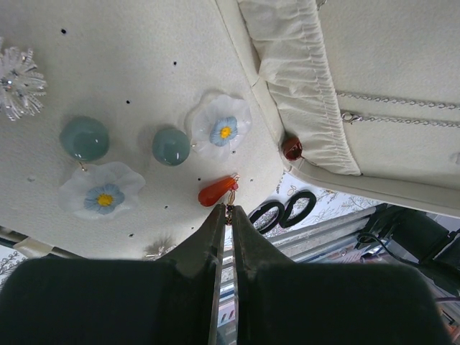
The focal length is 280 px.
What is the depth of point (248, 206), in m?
0.166
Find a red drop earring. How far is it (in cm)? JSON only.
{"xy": [218, 191], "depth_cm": 13.7}
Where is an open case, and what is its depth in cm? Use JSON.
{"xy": [144, 57], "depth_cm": 8.9}
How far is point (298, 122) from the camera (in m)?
0.138
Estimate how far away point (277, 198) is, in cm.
24.1
